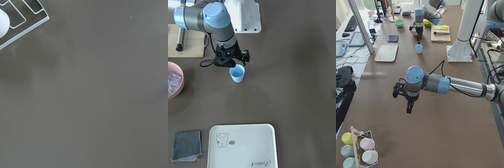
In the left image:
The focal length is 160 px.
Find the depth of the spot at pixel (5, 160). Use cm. 41.7 centimetres or so.
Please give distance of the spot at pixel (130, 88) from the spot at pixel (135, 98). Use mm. Roughly 27 millimetres in a straight line.
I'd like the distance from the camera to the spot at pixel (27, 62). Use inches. 17.5 inches or so.
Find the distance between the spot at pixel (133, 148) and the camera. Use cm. About 39.9 centimetres from the camera.
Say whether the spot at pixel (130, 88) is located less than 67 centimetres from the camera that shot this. yes
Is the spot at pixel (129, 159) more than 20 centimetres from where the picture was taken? yes
